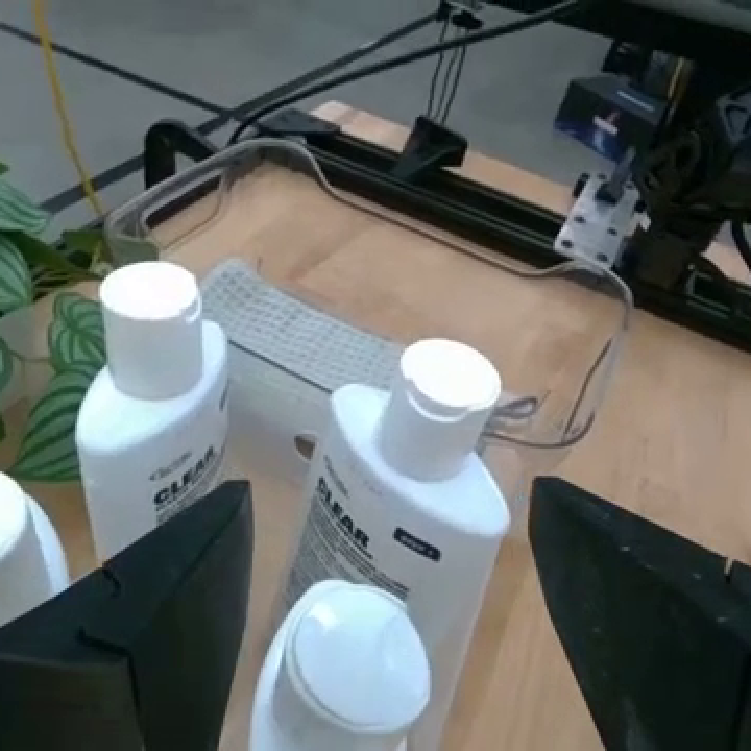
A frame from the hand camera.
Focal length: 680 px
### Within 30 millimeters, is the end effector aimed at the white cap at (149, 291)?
Nope

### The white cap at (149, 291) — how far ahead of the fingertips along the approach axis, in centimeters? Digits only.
8.0

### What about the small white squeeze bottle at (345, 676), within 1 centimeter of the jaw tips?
Nope

